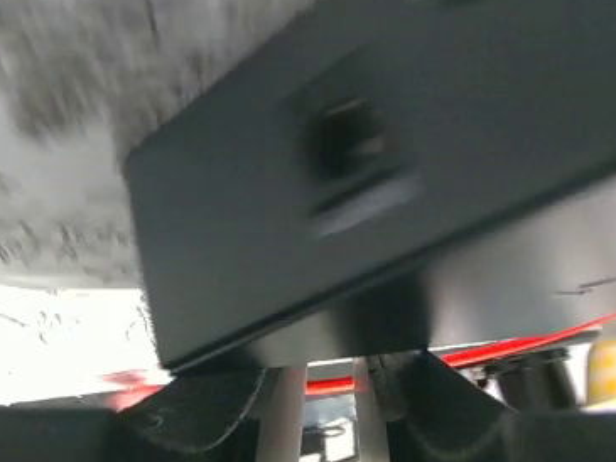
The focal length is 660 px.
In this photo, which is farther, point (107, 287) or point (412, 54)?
point (107, 287)

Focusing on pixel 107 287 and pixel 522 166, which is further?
pixel 107 287

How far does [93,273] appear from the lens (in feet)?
0.367

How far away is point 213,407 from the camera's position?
0.255 feet

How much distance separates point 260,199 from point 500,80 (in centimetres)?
2.6

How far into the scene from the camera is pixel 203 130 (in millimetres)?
68

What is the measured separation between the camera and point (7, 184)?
0.247 ft

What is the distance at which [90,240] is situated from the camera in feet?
0.318

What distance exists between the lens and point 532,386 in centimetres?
54.2

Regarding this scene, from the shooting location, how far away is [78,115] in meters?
0.065

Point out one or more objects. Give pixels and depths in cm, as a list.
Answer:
- blurred switch (350,139): 5.9 cm

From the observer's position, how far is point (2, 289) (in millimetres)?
107

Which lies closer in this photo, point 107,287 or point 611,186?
point 611,186

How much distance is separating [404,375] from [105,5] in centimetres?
6.0

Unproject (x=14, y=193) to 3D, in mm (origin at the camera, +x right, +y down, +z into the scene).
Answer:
(-34, -4, 77)

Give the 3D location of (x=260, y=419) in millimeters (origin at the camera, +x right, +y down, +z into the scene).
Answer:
(-5, 21, 73)

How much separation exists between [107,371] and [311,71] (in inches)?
6.34

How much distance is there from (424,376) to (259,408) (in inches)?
0.93
